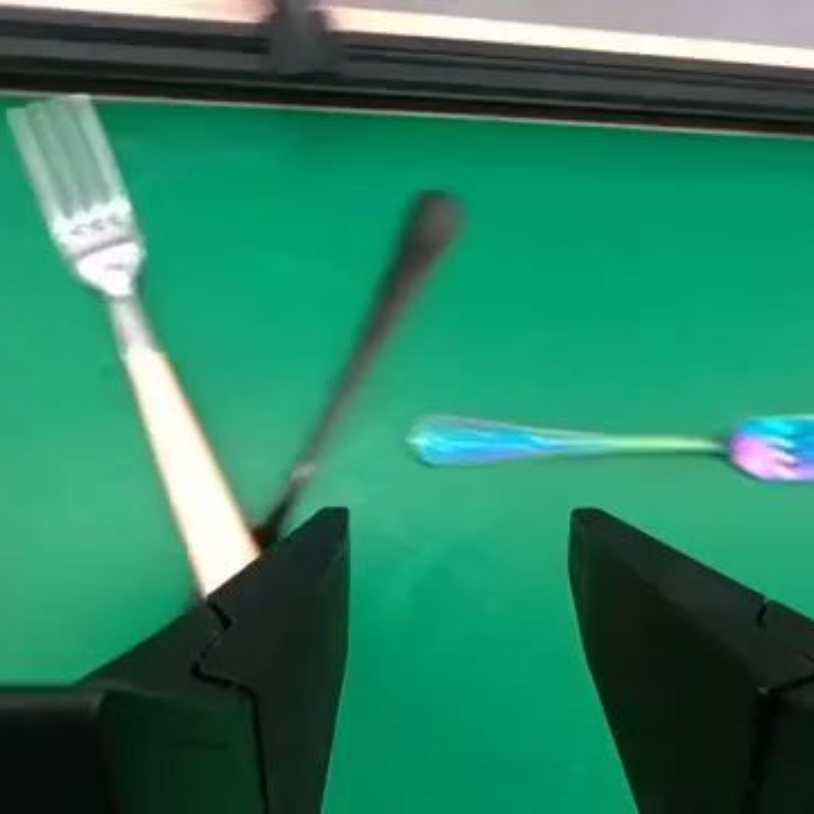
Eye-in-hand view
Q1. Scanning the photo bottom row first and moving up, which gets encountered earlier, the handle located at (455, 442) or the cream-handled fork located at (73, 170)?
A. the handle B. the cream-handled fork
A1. A

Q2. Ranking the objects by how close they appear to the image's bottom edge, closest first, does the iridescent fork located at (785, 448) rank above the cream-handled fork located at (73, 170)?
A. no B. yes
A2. B

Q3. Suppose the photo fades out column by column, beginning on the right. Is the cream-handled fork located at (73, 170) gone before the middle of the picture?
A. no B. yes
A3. A

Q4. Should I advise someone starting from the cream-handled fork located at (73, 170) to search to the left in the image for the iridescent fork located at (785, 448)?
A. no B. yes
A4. A

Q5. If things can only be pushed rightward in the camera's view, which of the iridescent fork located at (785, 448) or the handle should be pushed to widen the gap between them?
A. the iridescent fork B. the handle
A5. A

